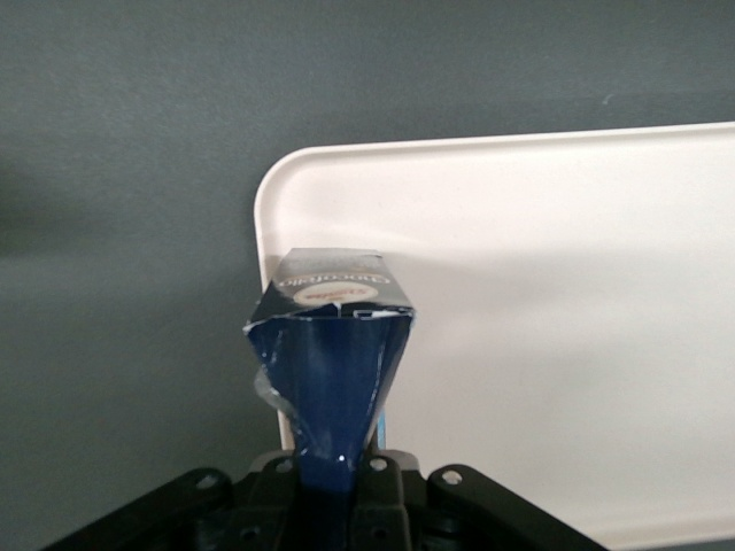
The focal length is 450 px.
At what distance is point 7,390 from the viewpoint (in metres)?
0.223

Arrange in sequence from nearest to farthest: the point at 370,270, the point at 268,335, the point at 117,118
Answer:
1. the point at 268,335
2. the point at 370,270
3. the point at 117,118

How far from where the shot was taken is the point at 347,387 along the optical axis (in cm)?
10.8

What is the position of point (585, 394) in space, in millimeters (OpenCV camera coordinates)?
(129, 68, 266)

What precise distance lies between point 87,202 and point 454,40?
0.198m

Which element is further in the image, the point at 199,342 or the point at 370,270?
the point at 199,342

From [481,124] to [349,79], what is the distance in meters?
0.071

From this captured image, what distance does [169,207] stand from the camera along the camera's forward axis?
0.723 feet

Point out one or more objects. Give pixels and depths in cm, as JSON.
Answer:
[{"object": "cookie box", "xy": [331, 346], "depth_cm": 10.9}]

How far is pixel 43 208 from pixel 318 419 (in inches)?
7.61

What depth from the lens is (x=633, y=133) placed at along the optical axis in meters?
0.232

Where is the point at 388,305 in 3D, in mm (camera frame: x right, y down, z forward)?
(5, 6, 115)

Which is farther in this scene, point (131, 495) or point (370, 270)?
point (131, 495)

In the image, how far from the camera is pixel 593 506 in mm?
283

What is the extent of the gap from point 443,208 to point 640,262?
12.0 centimetres

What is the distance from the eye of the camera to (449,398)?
0.247 meters

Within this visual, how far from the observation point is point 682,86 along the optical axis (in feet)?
0.778

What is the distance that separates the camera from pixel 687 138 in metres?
0.241
